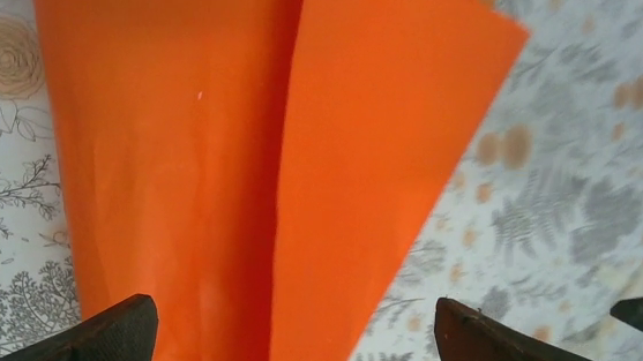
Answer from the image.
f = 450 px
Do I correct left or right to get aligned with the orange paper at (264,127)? left
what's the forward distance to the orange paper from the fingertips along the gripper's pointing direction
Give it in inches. around 4.2 inches
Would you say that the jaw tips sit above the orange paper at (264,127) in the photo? no
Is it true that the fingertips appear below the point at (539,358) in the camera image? no
